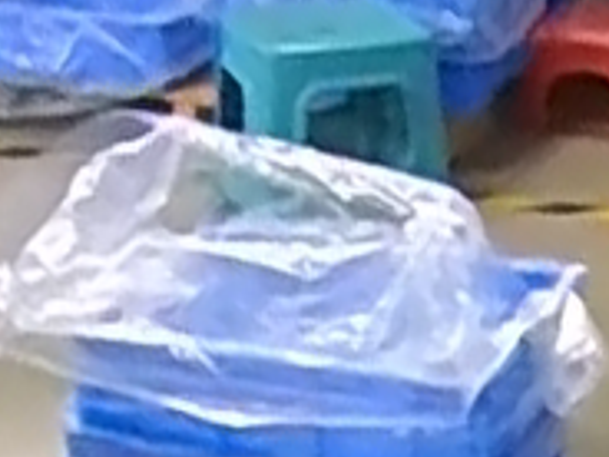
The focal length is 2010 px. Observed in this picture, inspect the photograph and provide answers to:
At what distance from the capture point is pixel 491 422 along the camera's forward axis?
1.71 meters

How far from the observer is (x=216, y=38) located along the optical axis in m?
2.73

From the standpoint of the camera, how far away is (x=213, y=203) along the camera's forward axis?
1999 millimetres

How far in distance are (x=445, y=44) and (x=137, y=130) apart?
81.8 centimetres

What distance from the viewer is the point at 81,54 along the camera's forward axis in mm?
2740

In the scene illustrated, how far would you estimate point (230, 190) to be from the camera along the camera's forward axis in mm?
1997

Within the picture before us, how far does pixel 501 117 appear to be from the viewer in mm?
2943

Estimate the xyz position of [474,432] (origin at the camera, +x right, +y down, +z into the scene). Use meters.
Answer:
(0.143, 0.171, 1.686)

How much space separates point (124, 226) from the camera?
1770 mm

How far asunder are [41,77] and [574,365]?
4.054 feet

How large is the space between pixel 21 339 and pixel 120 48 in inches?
40.40

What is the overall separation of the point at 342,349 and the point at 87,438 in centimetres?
26.1

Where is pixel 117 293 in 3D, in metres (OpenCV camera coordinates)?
(-0.164, 0.057, 1.789)

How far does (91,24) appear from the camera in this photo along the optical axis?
2705 millimetres

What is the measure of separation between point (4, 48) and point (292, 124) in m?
0.51

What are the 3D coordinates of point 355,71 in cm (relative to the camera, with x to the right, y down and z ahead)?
(6.4, -19.4, 249.8)

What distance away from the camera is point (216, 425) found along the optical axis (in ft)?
5.81

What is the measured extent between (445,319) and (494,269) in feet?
0.85
